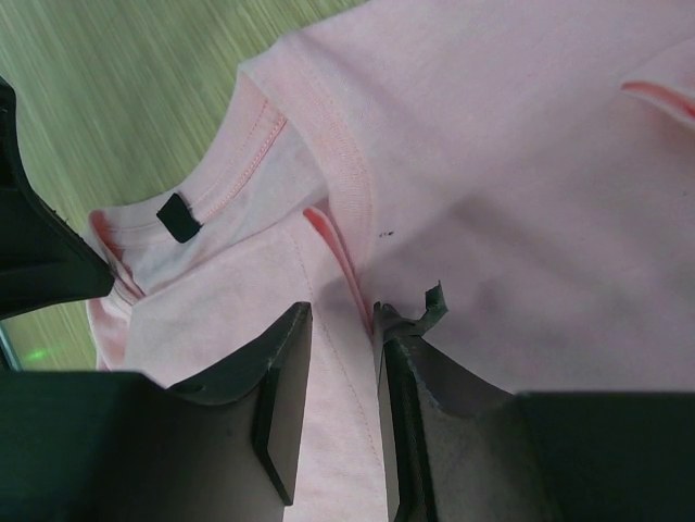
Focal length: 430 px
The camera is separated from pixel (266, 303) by 17.4 cm.
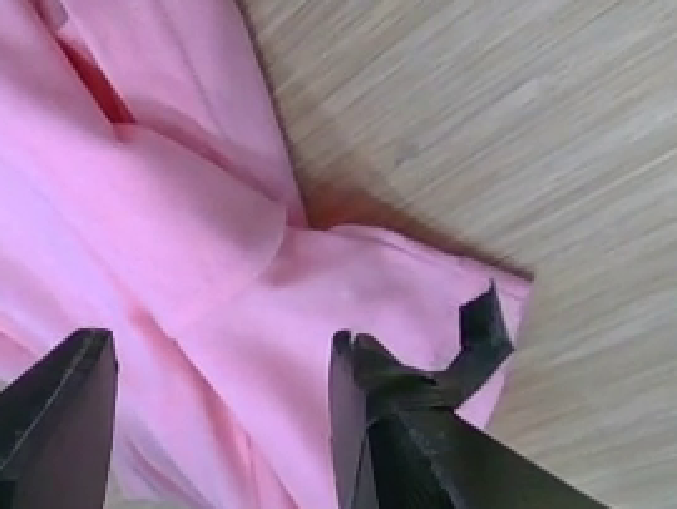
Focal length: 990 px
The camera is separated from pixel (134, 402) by 32.0 cm.
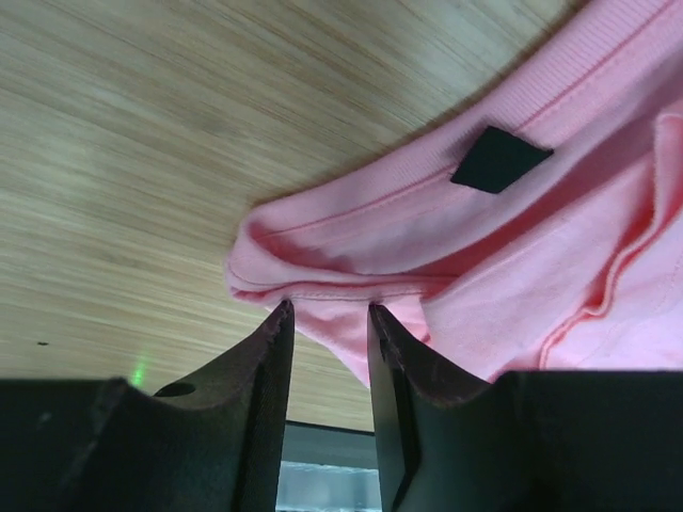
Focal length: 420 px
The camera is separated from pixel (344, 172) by 10.9 cm.
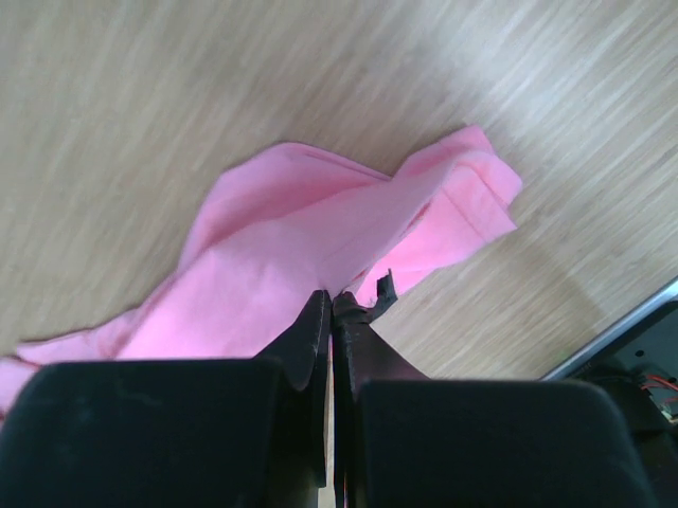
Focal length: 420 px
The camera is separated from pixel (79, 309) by 37.0 cm.
